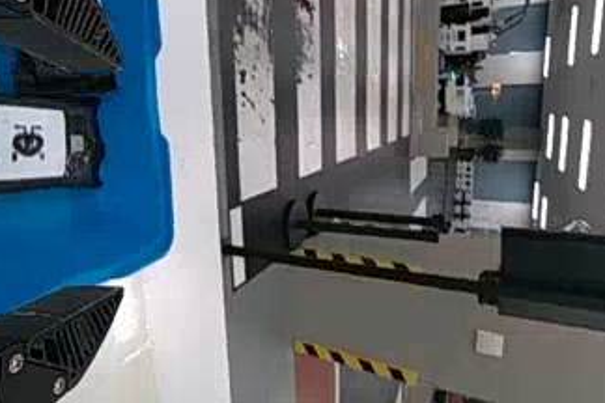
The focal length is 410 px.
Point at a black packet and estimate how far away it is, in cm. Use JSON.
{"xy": [28, 146], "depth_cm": 32.0}
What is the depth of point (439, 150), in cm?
681.3
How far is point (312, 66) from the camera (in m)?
2.81
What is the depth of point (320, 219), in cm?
307.1
